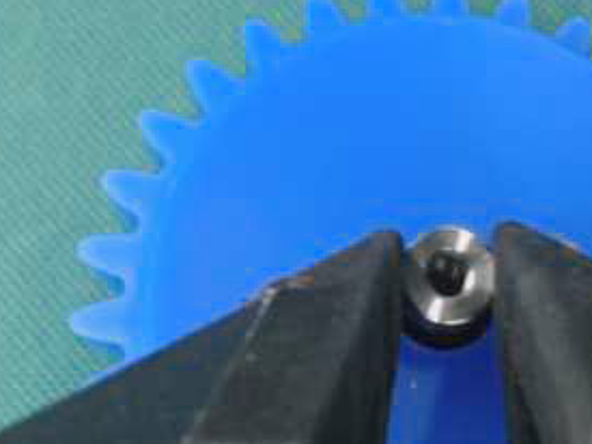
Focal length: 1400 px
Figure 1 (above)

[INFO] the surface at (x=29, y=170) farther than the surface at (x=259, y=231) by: 1.3 in.
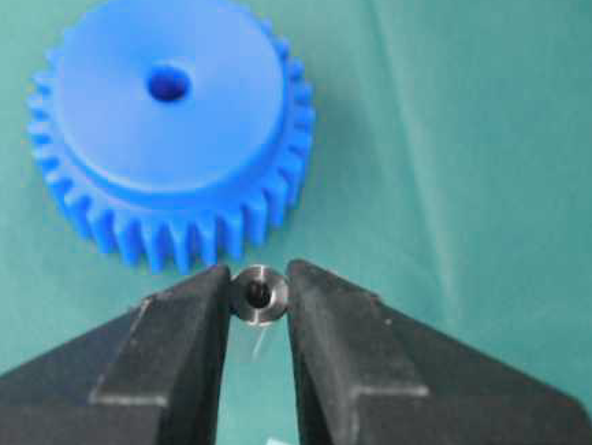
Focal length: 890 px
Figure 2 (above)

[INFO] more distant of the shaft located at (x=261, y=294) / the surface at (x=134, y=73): The surface at (x=134, y=73).
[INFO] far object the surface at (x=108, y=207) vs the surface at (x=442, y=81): The surface at (x=442, y=81).
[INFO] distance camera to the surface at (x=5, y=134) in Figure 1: 8.4 in.
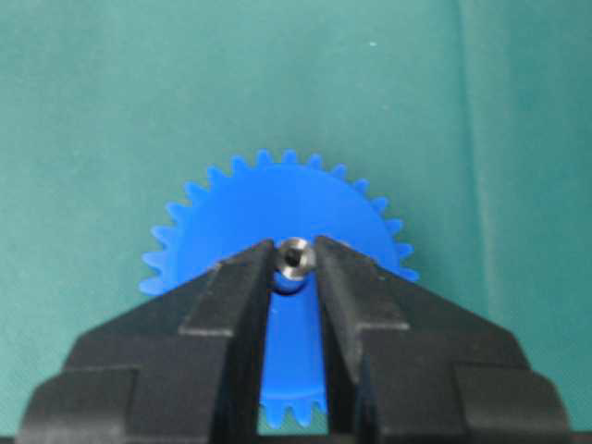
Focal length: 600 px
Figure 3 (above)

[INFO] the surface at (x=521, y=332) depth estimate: 9.0 in.
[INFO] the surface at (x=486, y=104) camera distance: 9.9 in.
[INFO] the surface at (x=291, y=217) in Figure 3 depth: 7.9 in.
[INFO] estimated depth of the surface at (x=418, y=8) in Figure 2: 12.9 in.
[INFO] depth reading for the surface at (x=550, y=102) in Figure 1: 7.2 in.
